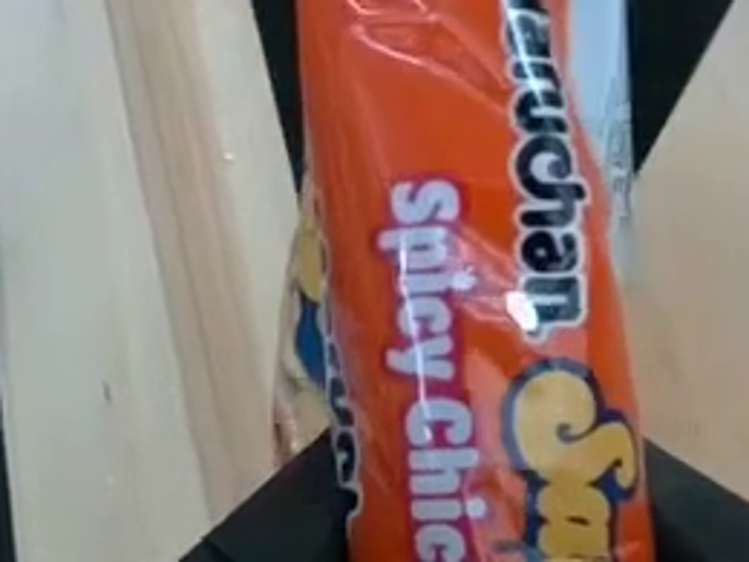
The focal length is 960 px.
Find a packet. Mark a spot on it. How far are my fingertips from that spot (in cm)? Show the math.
Where the fingertips would meet: pixel (495, 478), depth ≈ 10.9 cm
Packet: pixel (471, 266), depth ≈ 7.6 cm
Forward = object depth - fingertip depth = 7.6 - 10.9 = -3.3 cm
Right of the fingertips ≈ -0.5 cm
Down from the fingertips ≈ -2.2 cm
Distance = √(forward² + right² + down²) = √((-3.3)² + (-0.5)² + (-2.2)²) = 4.0 cm
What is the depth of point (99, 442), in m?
0.277
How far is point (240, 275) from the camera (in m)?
0.267
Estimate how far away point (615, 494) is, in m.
0.075
